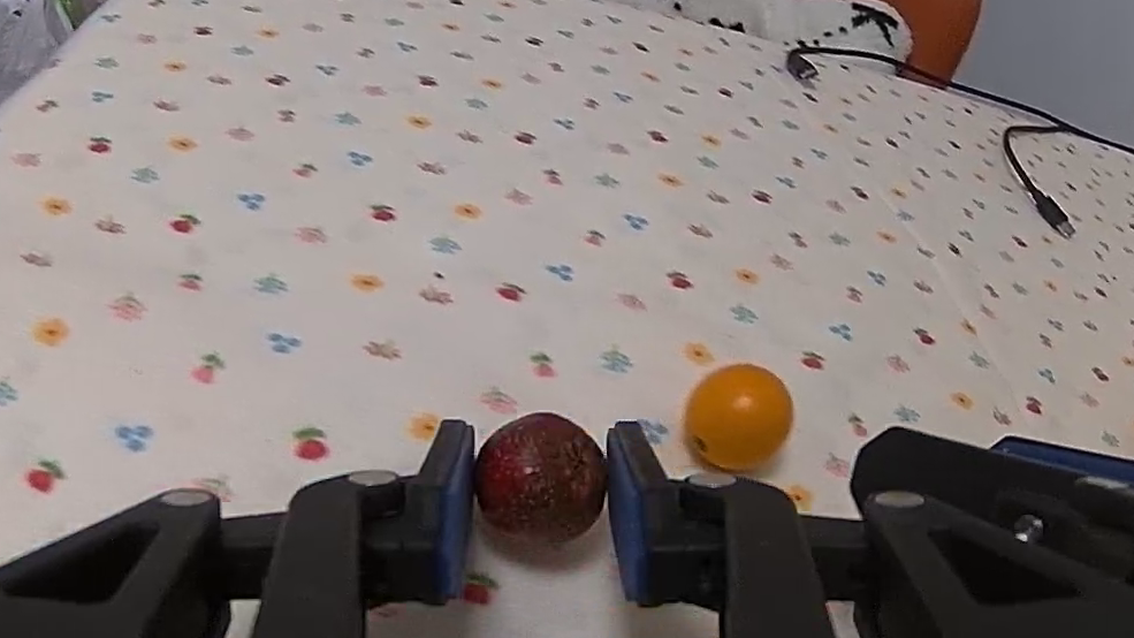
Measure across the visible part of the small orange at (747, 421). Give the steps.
Actual size ≈ 2.6 cm
Edge pixels: (685, 401), (789, 435)
Size in pixels = √((789 - 685)² + (435 - 401)²) = 109 px
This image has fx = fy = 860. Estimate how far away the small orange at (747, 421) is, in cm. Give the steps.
Depth = focal length · actual size / size in pixels = 860 · 2.6 / 109 = 20.5 cm
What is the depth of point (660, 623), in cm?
16.0
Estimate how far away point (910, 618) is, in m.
0.074
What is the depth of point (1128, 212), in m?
0.435
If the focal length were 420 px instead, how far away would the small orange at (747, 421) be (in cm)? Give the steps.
Depth = focal length · actual size / size in pixels = 420 · 2.6 / 109 = 10.0 cm
